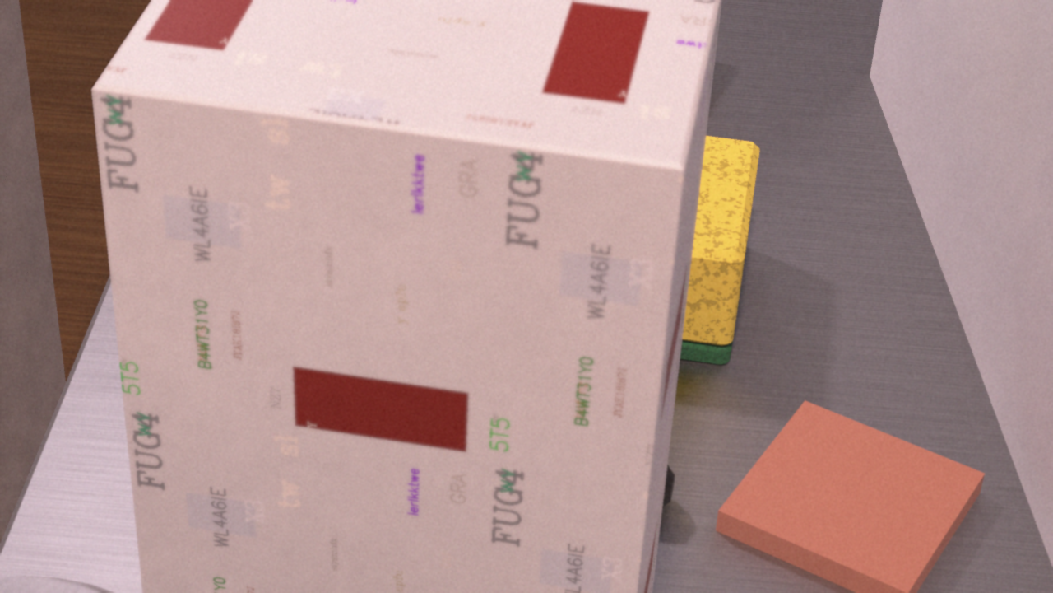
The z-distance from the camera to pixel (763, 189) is 0.632 metres.
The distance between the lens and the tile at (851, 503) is 0.509 metres.
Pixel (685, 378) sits 0.557 metres from the camera.
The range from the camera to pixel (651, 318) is 0.349 metres.
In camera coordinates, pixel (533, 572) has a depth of 0.391 metres.
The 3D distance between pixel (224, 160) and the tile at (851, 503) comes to 0.225 metres.
